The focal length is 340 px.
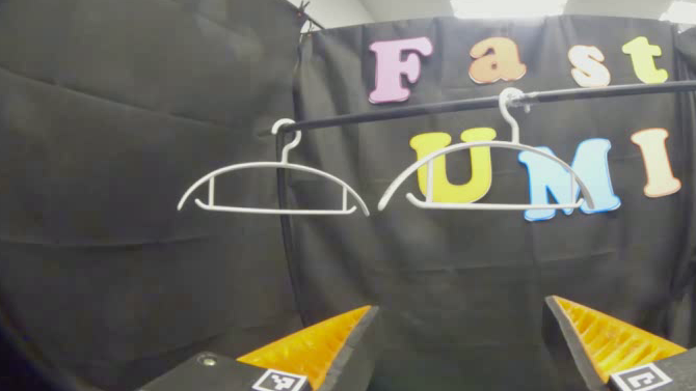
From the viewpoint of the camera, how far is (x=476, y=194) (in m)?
1.127

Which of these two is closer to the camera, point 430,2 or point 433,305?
point 433,305

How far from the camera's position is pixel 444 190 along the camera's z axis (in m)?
1.175

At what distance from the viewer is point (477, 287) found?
1.050 meters

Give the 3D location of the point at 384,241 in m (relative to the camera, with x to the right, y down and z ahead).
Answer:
(0.126, 0.188, 1.192)

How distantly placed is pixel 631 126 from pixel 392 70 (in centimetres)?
102.2

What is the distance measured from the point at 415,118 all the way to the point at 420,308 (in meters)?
0.814

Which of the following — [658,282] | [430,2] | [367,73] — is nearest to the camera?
[658,282]

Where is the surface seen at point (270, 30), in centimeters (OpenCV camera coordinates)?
(-38.6, -76.0, 124.9)

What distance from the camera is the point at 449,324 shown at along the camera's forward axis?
1069 millimetres

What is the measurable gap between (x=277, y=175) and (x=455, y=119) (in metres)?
0.796

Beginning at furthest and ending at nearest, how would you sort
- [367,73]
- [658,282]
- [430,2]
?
[430,2]
[367,73]
[658,282]

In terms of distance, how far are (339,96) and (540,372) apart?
1484mm

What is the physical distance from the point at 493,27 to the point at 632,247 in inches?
46.92

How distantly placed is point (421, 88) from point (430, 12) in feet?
7.332

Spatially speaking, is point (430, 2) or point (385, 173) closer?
point (385, 173)

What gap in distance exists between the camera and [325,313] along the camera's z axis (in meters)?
1.234

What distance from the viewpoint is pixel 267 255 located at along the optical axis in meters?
1.162

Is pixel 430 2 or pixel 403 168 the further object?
pixel 430 2

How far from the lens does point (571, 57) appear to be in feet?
3.327

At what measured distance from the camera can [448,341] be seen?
1.063m

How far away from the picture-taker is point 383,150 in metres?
1.263

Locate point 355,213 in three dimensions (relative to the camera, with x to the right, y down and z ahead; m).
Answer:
(0.027, 0.074, 1.241)
